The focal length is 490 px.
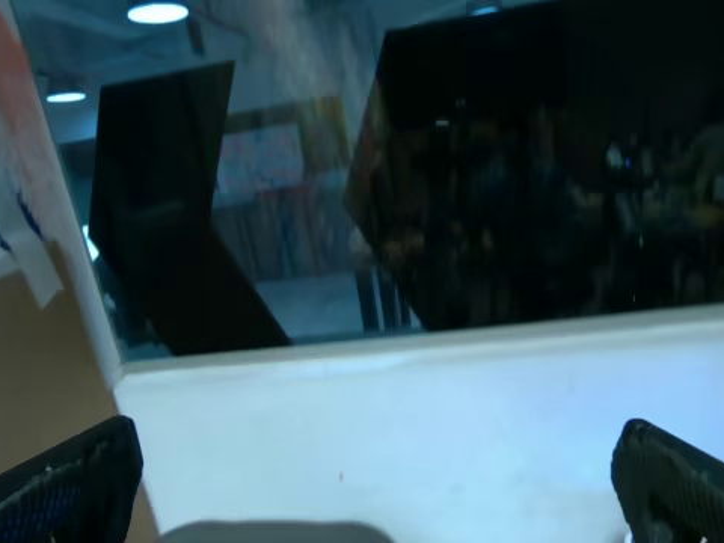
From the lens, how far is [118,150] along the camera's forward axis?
724 mm

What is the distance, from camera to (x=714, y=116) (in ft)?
1.952

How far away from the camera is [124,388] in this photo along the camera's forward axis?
2.654 ft

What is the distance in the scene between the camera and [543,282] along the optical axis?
685 millimetres

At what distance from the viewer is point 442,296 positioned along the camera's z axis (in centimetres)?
71.3

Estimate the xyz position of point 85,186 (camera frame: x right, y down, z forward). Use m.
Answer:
(-0.420, -0.129, 0.749)

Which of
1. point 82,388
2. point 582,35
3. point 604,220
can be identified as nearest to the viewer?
point 582,35

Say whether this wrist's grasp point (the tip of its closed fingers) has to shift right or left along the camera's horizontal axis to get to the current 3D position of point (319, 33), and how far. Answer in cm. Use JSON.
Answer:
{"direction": "left", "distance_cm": 5.7}

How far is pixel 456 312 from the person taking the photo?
718 millimetres

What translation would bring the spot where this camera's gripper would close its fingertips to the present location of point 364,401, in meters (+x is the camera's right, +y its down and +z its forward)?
(0.003, 0.163, 0.644)

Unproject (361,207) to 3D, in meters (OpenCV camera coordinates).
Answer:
(-0.001, -0.090, 0.693)

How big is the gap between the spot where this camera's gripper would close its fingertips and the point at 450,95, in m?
0.609

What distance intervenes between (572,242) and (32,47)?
31.67 inches

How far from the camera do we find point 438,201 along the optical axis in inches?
26.56

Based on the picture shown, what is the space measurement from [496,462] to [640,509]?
69.8 centimetres

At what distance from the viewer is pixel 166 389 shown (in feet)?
2.615

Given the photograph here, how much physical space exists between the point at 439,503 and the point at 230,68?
0.708m

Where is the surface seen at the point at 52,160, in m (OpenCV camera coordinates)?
(-0.457, -0.164, 0.728)

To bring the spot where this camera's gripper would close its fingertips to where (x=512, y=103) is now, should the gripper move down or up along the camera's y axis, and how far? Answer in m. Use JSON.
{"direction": "up", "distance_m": 0.250}

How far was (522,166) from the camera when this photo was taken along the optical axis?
25.41 inches

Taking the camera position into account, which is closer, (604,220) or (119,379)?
(604,220)

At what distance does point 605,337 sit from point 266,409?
20.20 inches

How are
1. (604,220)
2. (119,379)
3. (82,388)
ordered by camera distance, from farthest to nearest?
1. (119,379)
2. (82,388)
3. (604,220)

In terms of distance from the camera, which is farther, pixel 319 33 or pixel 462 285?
pixel 462 285

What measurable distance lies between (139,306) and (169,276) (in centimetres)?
7.9

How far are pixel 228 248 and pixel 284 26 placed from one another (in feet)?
1.046

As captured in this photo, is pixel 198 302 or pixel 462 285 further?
pixel 198 302
